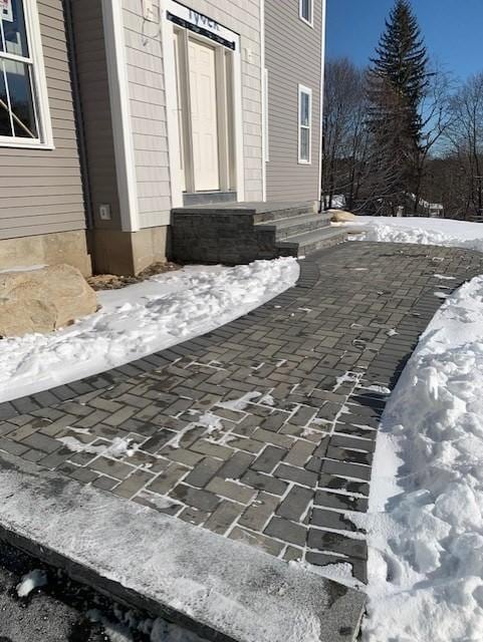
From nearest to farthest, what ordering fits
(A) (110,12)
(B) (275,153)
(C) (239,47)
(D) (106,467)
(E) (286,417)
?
(D) (106,467) < (E) (286,417) < (A) (110,12) < (C) (239,47) < (B) (275,153)

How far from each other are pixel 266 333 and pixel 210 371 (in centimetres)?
85

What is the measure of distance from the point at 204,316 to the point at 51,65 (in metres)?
3.64

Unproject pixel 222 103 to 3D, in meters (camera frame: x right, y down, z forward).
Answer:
(-0.33, -3.71, 7.96)

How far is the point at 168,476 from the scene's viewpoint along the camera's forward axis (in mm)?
2094

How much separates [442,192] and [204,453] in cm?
2962

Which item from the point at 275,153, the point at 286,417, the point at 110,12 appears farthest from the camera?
the point at 275,153

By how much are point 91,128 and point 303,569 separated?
5784 mm

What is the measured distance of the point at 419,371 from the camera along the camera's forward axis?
112 inches

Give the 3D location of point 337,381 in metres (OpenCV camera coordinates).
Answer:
(0.63, 0.40, 3.04)

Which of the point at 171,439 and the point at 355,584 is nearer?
the point at 355,584

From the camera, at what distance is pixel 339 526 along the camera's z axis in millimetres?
1812

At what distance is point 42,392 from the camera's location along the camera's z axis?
114 inches

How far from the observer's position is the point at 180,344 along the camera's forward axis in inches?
145

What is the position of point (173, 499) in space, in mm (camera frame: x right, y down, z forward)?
(-286, 746, 1950)

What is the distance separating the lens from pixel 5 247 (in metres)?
5.12

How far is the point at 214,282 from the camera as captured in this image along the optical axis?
5406 mm

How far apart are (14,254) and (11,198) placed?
0.61 metres

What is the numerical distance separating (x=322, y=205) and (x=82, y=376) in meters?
23.1

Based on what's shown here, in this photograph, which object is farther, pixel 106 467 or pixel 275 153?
pixel 275 153

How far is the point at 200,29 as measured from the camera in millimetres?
6977

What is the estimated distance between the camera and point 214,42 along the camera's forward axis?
739 centimetres

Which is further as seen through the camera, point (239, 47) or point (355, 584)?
point (239, 47)
